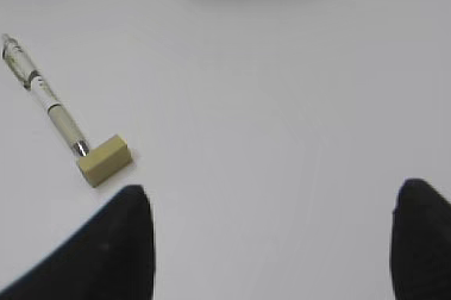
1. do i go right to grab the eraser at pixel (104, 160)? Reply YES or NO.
NO
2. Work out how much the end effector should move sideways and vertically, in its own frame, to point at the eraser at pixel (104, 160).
10.5 centimetres to the left and 11.1 centimetres down
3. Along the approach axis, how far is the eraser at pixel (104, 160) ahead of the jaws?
22.6 centimetres
